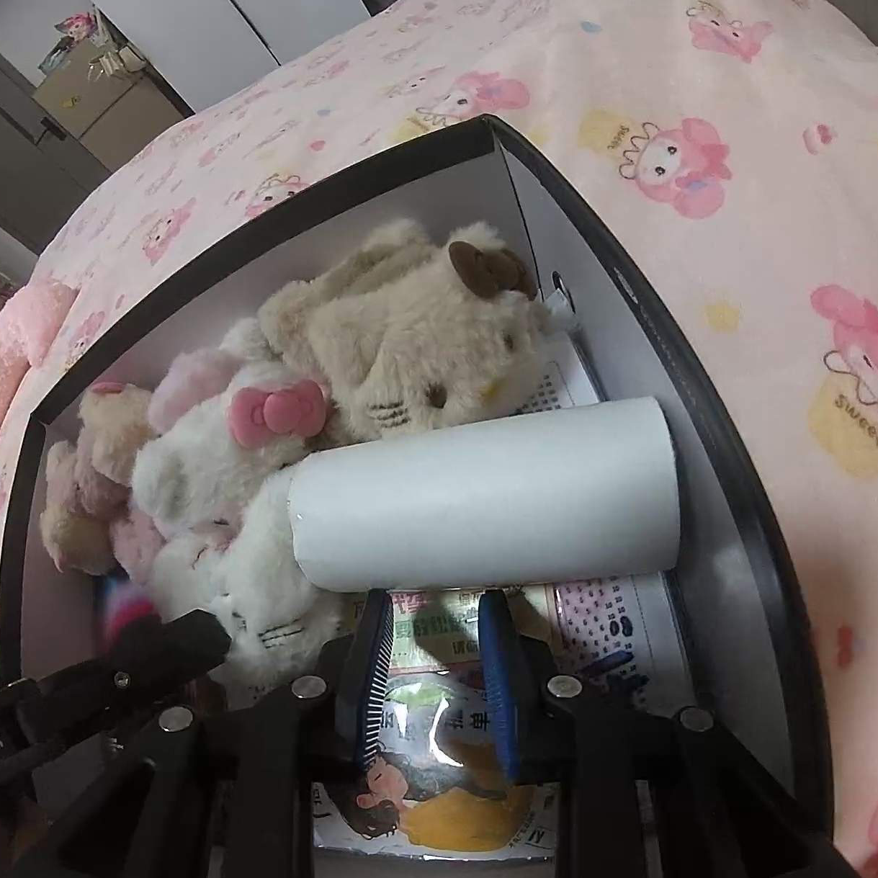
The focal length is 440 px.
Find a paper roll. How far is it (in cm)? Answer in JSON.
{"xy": [553, 496], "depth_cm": 9.6}
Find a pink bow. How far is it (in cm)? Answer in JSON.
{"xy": [257, 415], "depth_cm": 13.0}
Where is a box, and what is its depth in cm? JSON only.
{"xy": [733, 590], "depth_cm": 7.2}
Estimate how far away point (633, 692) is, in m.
0.109
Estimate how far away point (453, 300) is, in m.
0.112
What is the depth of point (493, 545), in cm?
10.4
